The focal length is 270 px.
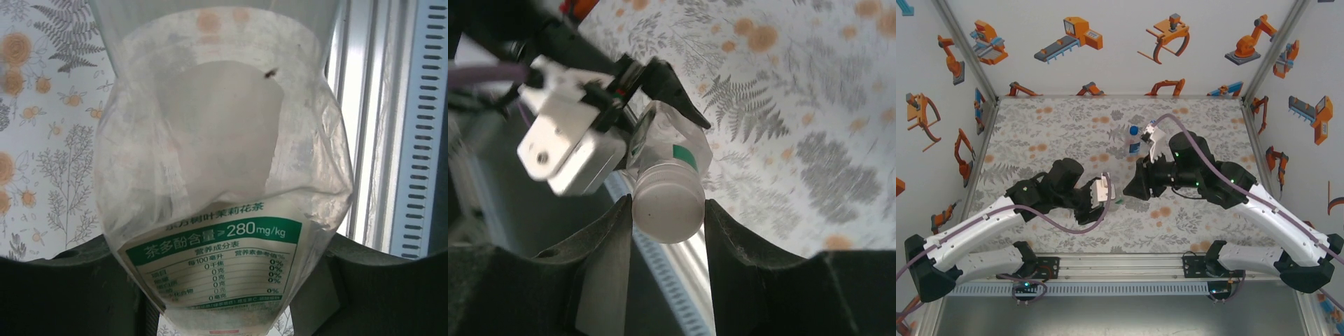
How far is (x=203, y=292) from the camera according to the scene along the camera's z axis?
2.83 inches

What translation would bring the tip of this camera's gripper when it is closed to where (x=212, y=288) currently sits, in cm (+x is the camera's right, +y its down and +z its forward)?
(-0.4, 1.2, -7.9)

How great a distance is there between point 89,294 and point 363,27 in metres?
0.362

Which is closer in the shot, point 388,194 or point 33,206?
point 388,194

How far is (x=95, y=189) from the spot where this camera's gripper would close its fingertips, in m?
0.235

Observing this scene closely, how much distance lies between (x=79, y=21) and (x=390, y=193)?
0.416 m

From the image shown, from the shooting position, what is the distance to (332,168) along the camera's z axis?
0.999 ft

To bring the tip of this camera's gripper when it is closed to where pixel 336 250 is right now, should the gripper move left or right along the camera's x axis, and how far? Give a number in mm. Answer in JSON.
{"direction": "right", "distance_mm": 32}

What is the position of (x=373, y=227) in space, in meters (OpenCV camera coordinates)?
(0.172, 0.067, 0.306)

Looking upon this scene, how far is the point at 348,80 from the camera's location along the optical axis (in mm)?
307

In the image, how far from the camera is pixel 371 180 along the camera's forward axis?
1.004ft

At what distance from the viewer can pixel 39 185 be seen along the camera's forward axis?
0.331 m

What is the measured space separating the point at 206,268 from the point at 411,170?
0.320 meters

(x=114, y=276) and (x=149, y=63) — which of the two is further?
(x=149, y=63)

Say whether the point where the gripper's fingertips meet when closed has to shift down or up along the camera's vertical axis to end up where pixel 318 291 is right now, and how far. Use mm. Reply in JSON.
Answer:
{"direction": "down", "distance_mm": 17}

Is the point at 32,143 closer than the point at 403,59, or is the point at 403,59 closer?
the point at 403,59

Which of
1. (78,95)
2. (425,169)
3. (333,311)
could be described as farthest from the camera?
(78,95)

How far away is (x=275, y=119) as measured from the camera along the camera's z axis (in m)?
0.341

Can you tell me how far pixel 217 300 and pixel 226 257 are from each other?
0.017 m

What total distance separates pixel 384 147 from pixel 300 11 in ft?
0.591

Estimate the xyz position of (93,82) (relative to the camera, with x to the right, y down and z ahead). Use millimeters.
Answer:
(-153, -103, 326)

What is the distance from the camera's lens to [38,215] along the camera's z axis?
33.2cm

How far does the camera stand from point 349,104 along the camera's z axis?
1.009 ft

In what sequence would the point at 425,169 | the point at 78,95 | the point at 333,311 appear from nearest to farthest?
the point at 333,311 → the point at 425,169 → the point at 78,95

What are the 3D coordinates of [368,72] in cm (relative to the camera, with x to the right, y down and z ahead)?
(16.5, -10.9, 30.5)

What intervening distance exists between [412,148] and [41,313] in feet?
1.168

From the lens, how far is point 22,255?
13.14 inches
